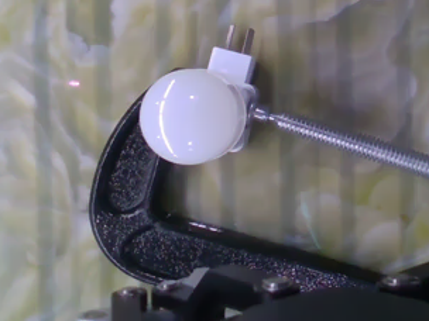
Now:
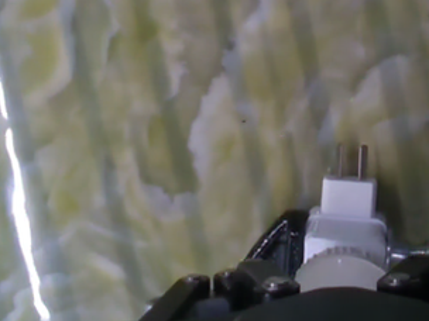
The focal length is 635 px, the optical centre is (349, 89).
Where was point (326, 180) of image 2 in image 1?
[216, 48]
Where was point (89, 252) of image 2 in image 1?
[10, 80]
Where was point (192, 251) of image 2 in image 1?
[96, 94]
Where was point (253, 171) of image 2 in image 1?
[160, 37]
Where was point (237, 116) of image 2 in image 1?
out of view
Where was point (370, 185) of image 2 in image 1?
[250, 57]
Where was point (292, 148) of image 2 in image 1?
[195, 25]
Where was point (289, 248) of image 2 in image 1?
hidden
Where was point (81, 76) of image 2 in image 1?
out of view
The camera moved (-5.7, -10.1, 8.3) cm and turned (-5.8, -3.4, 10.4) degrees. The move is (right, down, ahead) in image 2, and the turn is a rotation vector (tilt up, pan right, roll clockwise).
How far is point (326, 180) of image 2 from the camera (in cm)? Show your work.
In image 1: (216, 48)
Lens distortion: small
Corrected for the turn = (216, 48) rotated by (5.8, 3.4, -10.4) degrees = (243, 5)
Disparity in y = 5 − 180 = -175 px
Pixels from centre = 5 − 89 = -84 px
Depth = (focal length × move down − pixels from centre × move ahead) / disparity = (635 × (-10.1) − (-84) × 8.3) / (-175) = (-6413.5 − (-697.2)) / (-175) = -5716.3 / (-175) = 32.7 cm
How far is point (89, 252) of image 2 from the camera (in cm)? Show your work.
In image 1: (10, 80)
Lens distortion: small
Corrected for the turn = (10, 80) rotated by (5.8, 3.4, -10.4) degrees = (54, 73)
Disparity in y = 73 − 252 = -179 px
Pixels from centre = 73 − 89 = -16 px
Depth = (focal length × move down − pixels from centre × move ahead) / disparity = (635 × (-10.1) − (-16) × 8.3) / (-179) = (-6413.5 − (-132.8)) / (-179) = -6280.7 / (-179) = 35.1 cm
